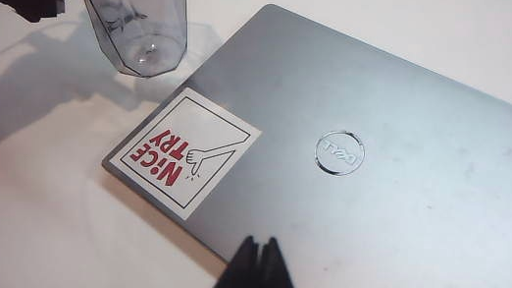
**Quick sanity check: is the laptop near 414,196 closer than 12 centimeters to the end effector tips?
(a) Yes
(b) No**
(b) No

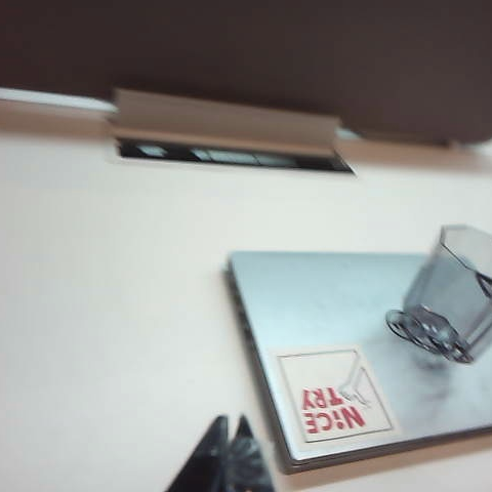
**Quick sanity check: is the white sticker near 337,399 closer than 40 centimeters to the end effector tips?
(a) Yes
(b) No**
(a) Yes

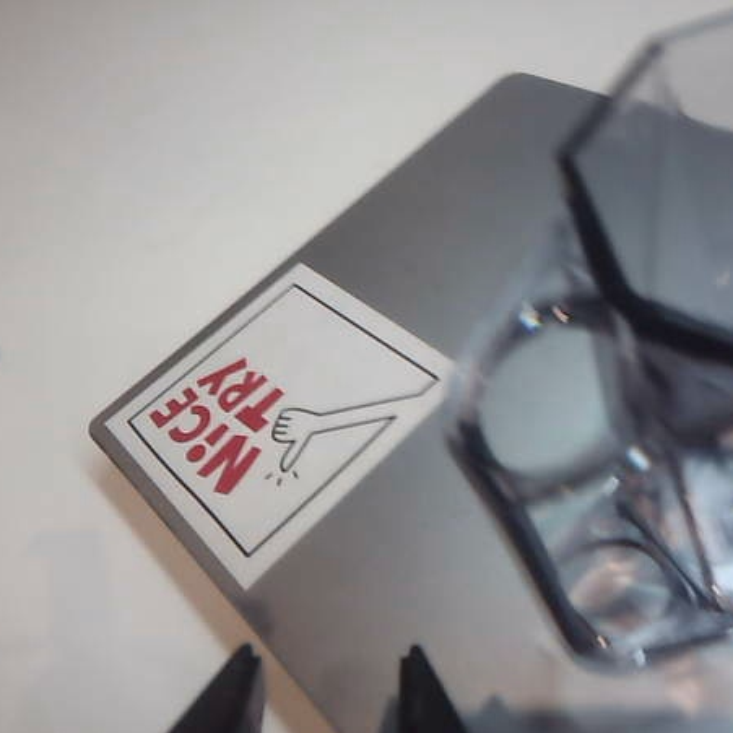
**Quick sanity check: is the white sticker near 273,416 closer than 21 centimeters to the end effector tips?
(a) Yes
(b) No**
(a) Yes

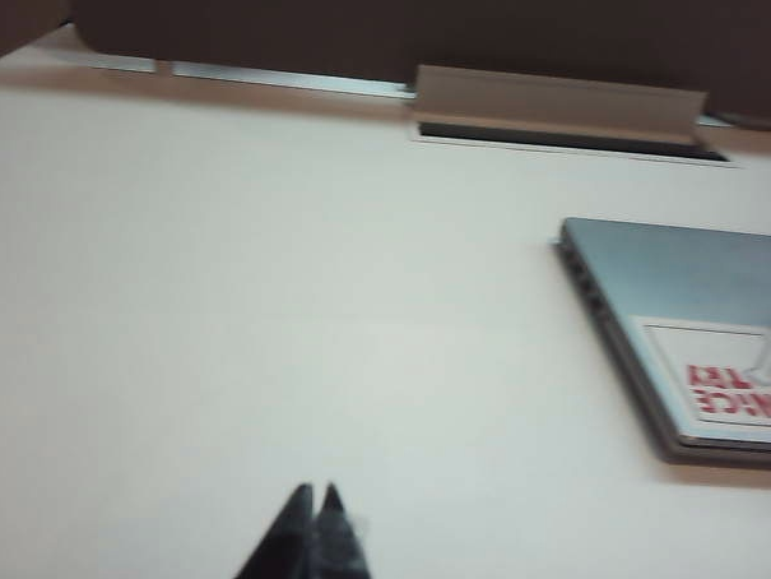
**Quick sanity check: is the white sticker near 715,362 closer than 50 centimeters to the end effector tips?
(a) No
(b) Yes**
(b) Yes

